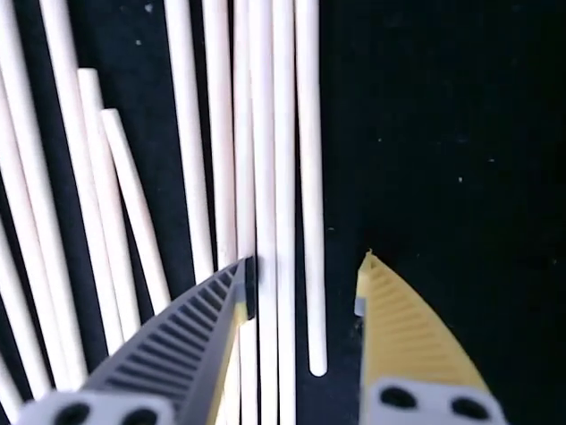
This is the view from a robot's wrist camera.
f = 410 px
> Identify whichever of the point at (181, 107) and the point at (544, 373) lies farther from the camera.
The point at (544, 373) sits farther back.
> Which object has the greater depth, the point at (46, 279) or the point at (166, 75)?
My answer is the point at (46, 279).
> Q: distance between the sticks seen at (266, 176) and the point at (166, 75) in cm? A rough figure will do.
4cm or so.
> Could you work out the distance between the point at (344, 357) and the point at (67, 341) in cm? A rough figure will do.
Estimated: 9cm.
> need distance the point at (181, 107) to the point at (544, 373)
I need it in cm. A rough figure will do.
The distance is about 14cm.
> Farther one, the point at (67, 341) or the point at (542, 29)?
That would be the point at (67, 341).
